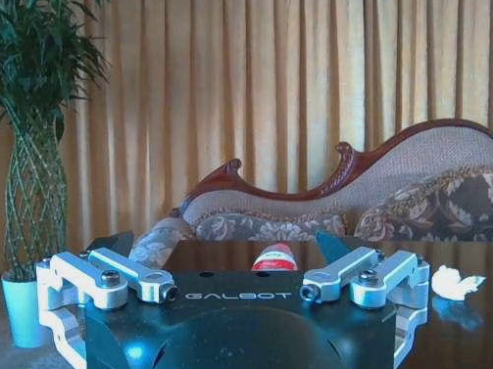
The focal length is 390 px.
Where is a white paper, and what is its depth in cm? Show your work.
Position in the image: (458, 282)
Opposite edges: (452, 299), (459, 274)
Apparent size = sqrt((459 - 452)**2 + (299 - 274)**2) = 26 px
Real size ~ 3.8 cm
Distance = focal length * real size / apparent size = 390 * 3.8 / 26 = 57.0 cm
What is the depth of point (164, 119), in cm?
260.8
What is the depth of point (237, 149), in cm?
257.3
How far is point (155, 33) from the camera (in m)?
2.581
